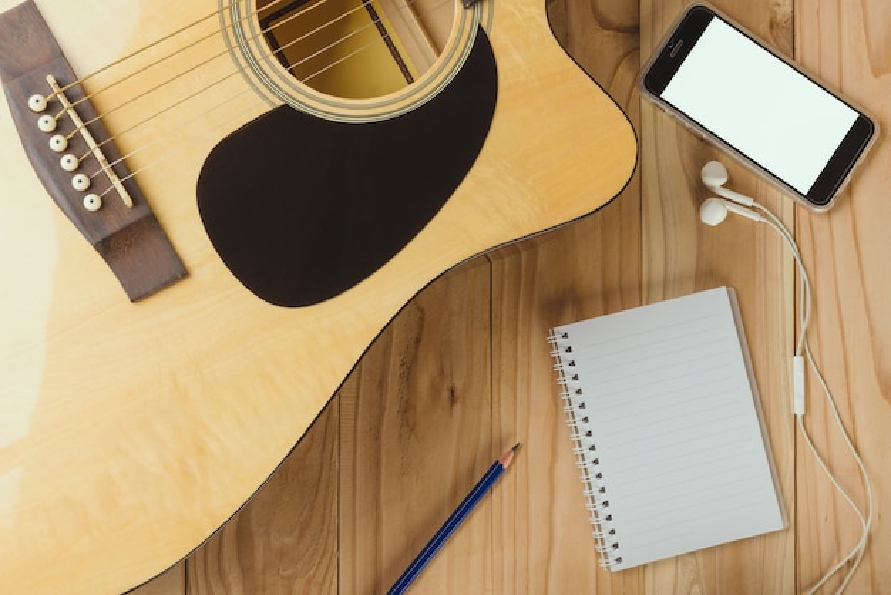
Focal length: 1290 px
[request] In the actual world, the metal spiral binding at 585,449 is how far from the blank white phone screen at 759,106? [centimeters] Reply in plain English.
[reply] roughly 22.7 cm
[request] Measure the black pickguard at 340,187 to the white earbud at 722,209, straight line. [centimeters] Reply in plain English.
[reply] Roughly 24.3 cm in a straight line.
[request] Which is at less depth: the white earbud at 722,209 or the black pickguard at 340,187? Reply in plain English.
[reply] The black pickguard, I think.
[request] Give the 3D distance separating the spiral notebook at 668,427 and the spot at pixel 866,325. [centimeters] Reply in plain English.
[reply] Just about 13.9 cm.
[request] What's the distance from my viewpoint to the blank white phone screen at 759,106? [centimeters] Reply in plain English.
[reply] About 76.1 cm from the camera.
